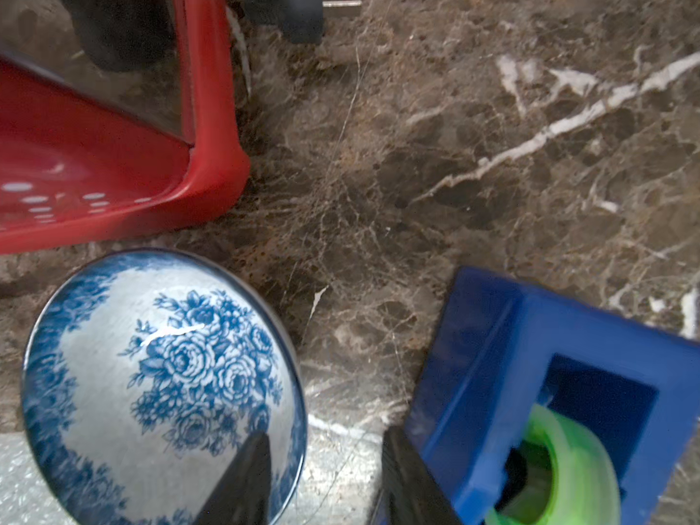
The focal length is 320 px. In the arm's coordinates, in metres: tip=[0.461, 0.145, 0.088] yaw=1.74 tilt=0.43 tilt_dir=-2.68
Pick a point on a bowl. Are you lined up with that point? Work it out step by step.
Bowl: at (164, 390)
Where the gripper would land: (345, 357)
Gap right in the picture ~ -0.081 m
Gap up in the picture ~ -0.009 m
Picture right, in the arm's axes = (cos(yaw), sin(yaw)) = (cos(1.74), sin(1.74)) = (-0.168, 0.986)
Picture up, in the arm's axes = (-sin(yaw), cos(yaw)) = (-0.986, -0.168)
Move = gap right * picture right + gap up * picture up = -0.081 * (-0.168, 0.986) + (-0.009) * (-0.986, -0.168) = (0.022, -0.078) m
Target = tip + move = (0.461, 0.145) + (0.022, -0.078) = (0.483, 0.067) m
Length of the move = sqrt(0.022**2 + (-0.078)**2) = 0.081 m
Lined up (within 0.02 m)? 0.081 >= 0.02, so no
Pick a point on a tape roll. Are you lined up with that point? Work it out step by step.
Tape roll: at (585, 475)
Where the gripper would land: (345, 357)
Gap right in the picture ~ 0.071 m
Gap up in the picture ~ -0.003 m
Picture right, in the arm's axes = (cos(yaw), sin(yaw)) = (cos(1.74), sin(1.74)) = (-0.168, 0.986)
Picture up, in the arm's axes = (-sin(yaw), cos(yaw)) = (-0.986, -0.168)
Move = gap right * picture right + gap up * picture up = 0.071 * (-0.168, 0.986) + (-0.003) * (-0.986, -0.168) = (-0.009, 0.071) m
Target = tip + move = (0.461, 0.145) + (-0.009, 0.071) = (0.452, 0.216) m
Length of the move = sqrt((-0.009)**2 + 0.071**2) = 0.072 m
Lined up (within 0.02 m)? 0.072 >= 0.02, so no
